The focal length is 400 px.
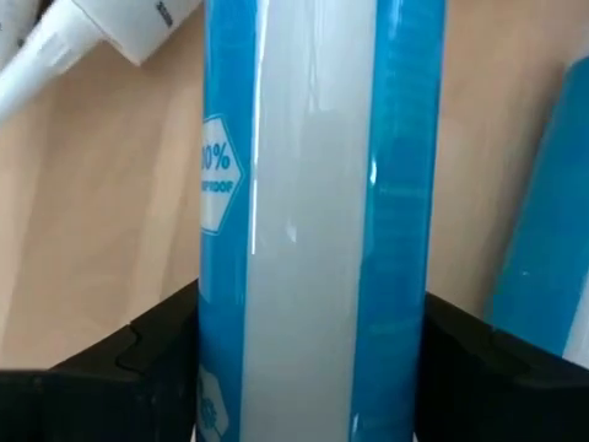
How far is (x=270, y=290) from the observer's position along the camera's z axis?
6.5 centimetres

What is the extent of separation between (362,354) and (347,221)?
0.070ft

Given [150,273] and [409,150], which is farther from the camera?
[150,273]

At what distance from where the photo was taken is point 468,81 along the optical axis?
0.17 meters

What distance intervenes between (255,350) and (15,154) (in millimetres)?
153

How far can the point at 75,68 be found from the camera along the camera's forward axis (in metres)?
0.16

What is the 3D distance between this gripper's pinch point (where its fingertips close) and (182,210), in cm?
7.3

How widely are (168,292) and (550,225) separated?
0.14m

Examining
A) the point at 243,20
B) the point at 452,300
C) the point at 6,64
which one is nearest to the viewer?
the point at 243,20

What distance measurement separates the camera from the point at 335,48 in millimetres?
61

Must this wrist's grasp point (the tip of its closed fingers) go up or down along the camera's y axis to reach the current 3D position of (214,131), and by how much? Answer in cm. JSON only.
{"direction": "up", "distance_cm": 3.5}

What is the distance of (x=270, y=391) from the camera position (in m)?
0.07

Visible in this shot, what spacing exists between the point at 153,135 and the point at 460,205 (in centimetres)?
12.9

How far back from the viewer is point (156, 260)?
0.16 meters

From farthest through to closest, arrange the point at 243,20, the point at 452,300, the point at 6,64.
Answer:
the point at 452,300 > the point at 6,64 > the point at 243,20

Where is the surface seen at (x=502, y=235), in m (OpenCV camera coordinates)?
(0.083, 0.006, 0.166)

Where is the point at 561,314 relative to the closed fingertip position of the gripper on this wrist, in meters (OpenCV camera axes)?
(0.079, 0.008, 0.015)

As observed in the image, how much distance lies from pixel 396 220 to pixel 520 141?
0.436 ft

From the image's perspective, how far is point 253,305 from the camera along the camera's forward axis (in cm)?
6.5

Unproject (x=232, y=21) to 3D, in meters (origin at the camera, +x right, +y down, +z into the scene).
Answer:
(-0.010, -0.032, 0.063)

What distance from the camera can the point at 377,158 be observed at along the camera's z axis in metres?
0.06

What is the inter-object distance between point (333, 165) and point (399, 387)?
0.04 meters

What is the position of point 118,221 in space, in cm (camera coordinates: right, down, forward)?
(-7.3, 0.0, 15.8)

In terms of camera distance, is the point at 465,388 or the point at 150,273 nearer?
the point at 465,388

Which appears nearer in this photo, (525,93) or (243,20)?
(243,20)

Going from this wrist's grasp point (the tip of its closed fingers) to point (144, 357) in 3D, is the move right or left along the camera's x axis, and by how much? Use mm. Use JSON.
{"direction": "left", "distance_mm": 24}

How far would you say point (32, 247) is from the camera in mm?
155
